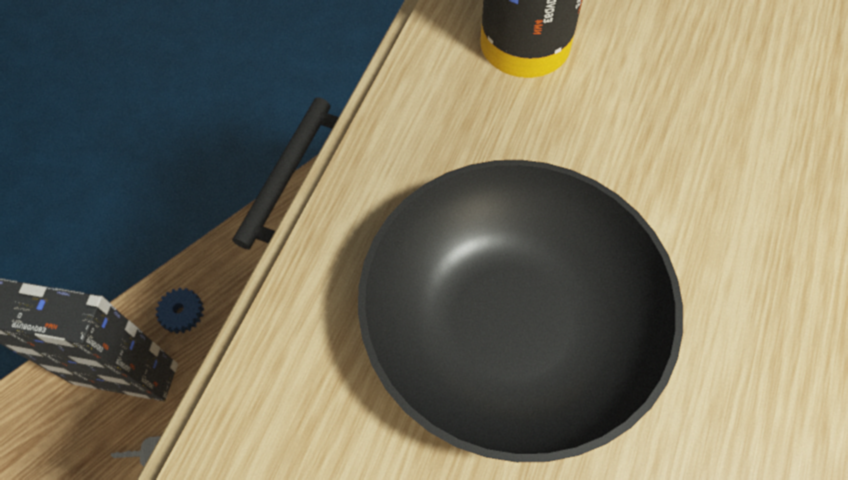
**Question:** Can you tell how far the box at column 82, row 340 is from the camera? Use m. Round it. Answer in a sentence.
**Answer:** The distance between the lens and the box at column 82, row 340 is 0.51 meters.

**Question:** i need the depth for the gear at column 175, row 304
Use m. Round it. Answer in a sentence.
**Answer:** The gear at column 175, row 304 is at a depth of 0.70 meters.

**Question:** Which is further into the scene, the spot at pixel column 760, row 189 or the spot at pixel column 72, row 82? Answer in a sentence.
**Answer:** From the camera's viewpoint, the farther of the spot at pixel column 760, row 189 and the spot at pixel column 72, row 82 is the spot at pixel column 72, row 82.

